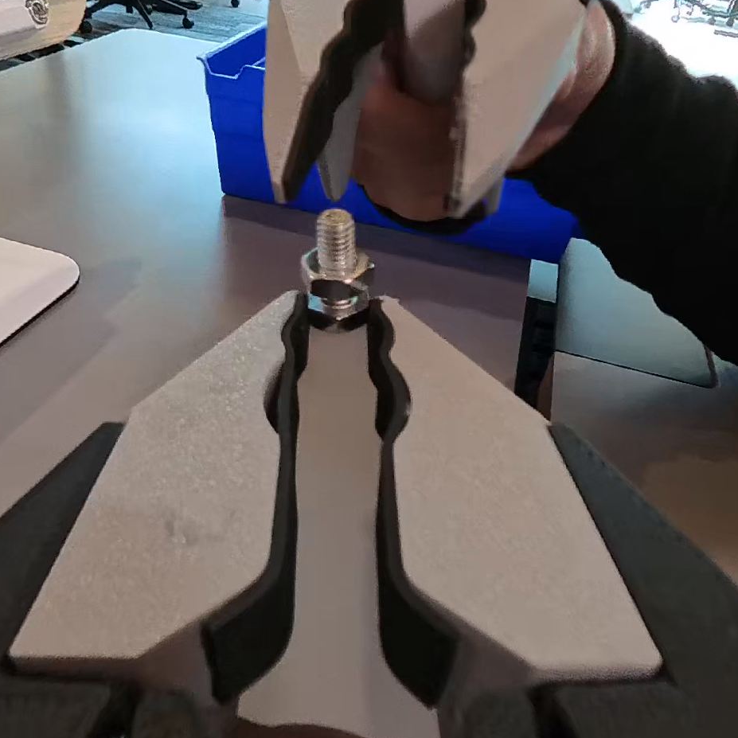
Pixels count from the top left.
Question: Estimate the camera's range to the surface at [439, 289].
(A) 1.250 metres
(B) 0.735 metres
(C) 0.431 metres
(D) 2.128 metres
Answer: C

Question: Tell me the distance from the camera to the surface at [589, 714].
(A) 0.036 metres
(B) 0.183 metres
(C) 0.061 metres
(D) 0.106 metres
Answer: C

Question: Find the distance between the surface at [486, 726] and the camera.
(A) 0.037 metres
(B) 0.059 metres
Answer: B

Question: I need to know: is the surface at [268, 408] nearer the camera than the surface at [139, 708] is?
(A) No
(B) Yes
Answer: A

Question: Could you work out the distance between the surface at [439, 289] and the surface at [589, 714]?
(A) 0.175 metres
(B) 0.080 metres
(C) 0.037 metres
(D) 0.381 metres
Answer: D

